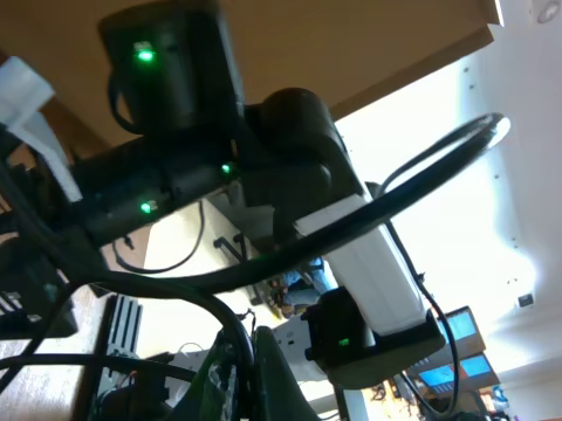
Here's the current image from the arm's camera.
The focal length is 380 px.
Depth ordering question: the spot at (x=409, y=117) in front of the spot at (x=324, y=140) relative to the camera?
Nope
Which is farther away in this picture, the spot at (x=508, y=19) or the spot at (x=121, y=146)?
The spot at (x=508, y=19)
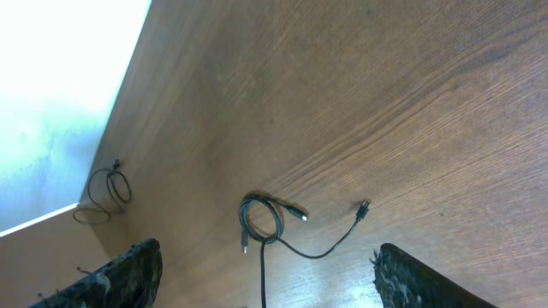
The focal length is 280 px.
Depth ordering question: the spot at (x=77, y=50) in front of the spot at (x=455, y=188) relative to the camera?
Nope
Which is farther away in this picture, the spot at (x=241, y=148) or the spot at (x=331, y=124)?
The spot at (x=241, y=148)
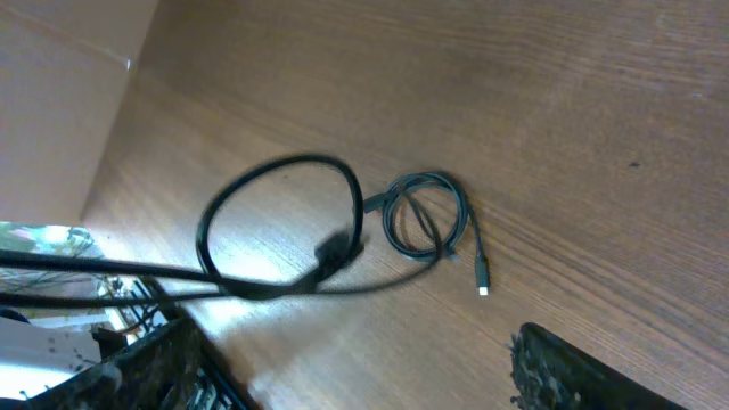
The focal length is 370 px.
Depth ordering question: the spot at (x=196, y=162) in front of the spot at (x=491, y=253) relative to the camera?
Nope
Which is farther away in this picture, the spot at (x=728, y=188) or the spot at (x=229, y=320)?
The spot at (x=229, y=320)
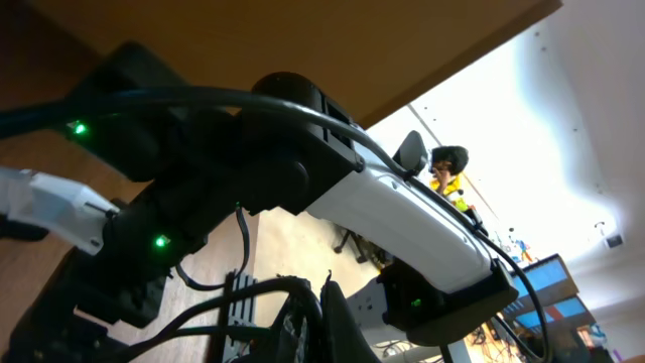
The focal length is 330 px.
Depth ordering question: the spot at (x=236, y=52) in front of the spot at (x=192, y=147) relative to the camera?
Nope
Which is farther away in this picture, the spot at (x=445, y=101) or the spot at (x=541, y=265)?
The spot at (x=445, y=101)
